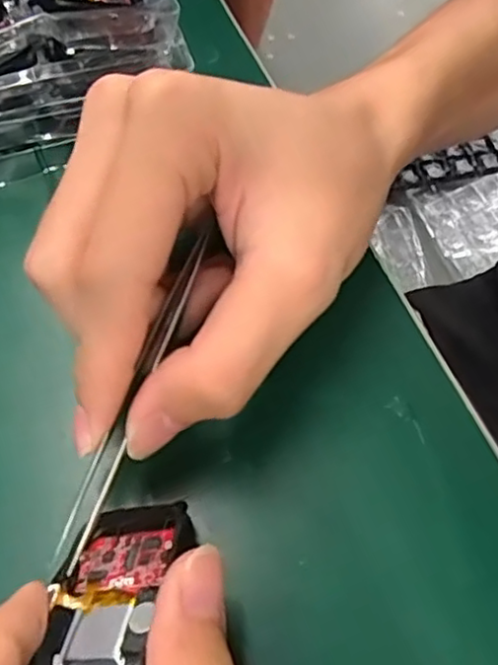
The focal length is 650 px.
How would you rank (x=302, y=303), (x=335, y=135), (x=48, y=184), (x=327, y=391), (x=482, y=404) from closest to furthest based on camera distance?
1. (x=302, y=303)
2. (x=335, y=135)
3. (x=327, y=391)
4. (x=48, y=184)
5. (x=482, y=404)

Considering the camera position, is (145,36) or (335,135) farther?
(145,36)

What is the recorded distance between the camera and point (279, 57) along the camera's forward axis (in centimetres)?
147.0

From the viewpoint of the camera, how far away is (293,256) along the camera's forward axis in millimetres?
171

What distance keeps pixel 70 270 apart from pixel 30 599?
0.08m

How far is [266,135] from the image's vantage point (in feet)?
0.56

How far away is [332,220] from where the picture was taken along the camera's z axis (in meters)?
0.18

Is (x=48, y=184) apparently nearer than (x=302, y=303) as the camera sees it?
No

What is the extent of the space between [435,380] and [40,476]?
12.6 centimetres

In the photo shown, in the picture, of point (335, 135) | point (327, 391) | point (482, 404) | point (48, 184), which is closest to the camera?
point (335, 135)

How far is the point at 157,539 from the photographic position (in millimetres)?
177

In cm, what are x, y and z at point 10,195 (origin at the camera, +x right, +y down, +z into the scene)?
(-10.5, -6.0, 27.2)

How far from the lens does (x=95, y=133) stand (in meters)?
0.17

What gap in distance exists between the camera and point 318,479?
208 millimetres

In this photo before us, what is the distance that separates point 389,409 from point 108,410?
90 mm

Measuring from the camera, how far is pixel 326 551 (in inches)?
7.82

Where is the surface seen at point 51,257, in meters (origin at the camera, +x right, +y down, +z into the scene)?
(-0.053, -0.020, 0.170)

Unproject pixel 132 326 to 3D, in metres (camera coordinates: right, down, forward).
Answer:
(-0.030, -0.002, 0.165)

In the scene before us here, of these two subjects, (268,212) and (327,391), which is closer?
(268,212)

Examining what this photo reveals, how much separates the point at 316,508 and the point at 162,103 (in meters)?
0.13

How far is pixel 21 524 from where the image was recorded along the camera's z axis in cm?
19.4

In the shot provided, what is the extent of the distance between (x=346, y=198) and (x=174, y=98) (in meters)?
0.06
